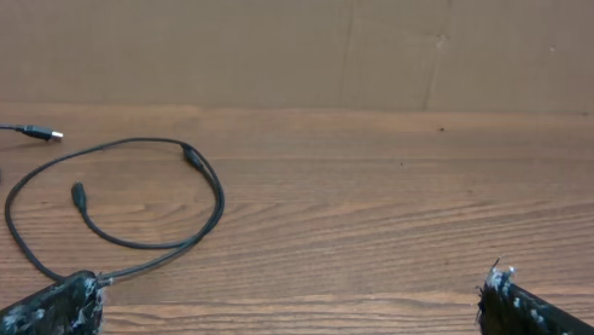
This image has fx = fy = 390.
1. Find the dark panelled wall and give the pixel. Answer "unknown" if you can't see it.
unknown
2. Farther one, pixel (x=517, y=84) or pixel (x=178, y=316)?
Pixel (x=517, y=84)
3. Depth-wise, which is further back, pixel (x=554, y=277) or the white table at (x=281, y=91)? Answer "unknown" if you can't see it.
unknown
